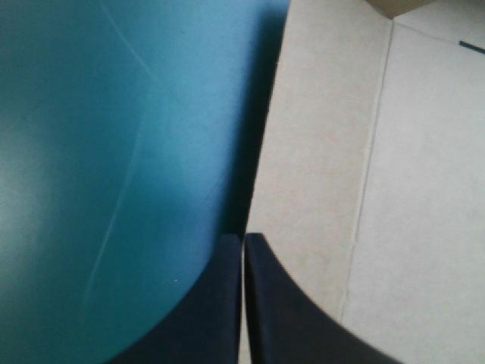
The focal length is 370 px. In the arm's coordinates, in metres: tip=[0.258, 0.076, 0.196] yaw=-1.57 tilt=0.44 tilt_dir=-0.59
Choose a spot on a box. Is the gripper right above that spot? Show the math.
Box: pixel (379, 167)
Going straight down, the gripper lands at: (193, 213)
Error right in the image ≈ 0.133 m
Error up in the image ≈ 0.026 m
Image right, in the arm's axes = (cos(yaw), sin(yaw)) = (cos(-1.57), sin(-1.57)) = (0.001, -1.000)
Image up, in the arm's axes = (-sin(yaw), cos(yaw)) = (1.000, 0.001)
Move = error right · image right + error up · image up = 0.133 · (0.001, -1.000) + 0.026 · (1.000, 0.001) = (0.026, -0.133) m
Goal = tip + move = (0.258, 0.076) + (0.026, -0.133) = (0.284, -0.057) m
Distance to move = √(0.026² + (-0.133)²) = 0.136 m
Lined up (within 0.02 m)? 0.136 ≥ 0.02, so no
